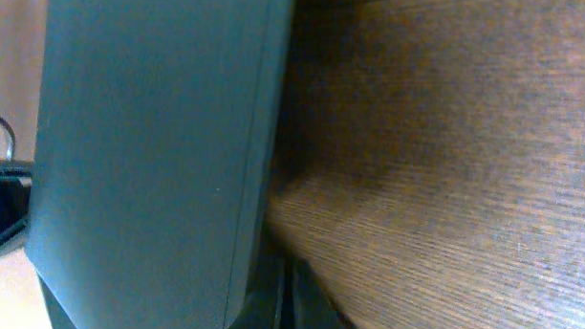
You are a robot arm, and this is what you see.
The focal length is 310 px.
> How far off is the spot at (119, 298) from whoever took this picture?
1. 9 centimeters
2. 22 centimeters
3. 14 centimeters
3.
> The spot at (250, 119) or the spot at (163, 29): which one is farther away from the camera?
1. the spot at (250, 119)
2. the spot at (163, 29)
2.
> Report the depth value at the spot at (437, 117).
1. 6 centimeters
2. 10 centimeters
2.
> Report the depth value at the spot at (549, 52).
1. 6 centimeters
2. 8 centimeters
2.
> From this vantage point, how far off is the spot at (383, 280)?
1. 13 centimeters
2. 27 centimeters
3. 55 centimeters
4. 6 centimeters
1.
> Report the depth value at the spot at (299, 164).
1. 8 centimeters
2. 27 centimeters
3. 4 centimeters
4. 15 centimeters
4.
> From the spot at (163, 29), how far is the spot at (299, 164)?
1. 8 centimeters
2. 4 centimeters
1.
